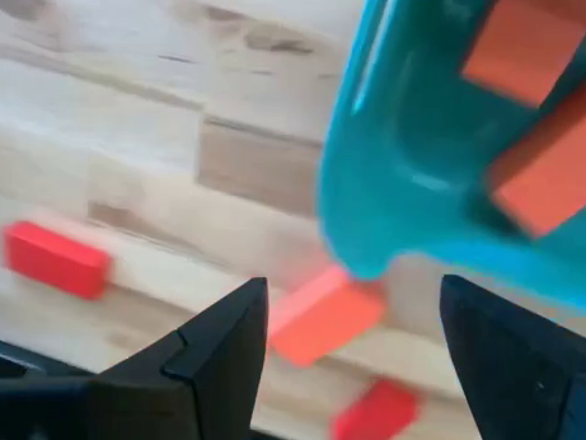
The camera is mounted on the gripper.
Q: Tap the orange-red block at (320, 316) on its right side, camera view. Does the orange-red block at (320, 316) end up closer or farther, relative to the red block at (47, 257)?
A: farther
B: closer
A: B
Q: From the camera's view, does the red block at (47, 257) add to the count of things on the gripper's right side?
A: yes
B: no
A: B
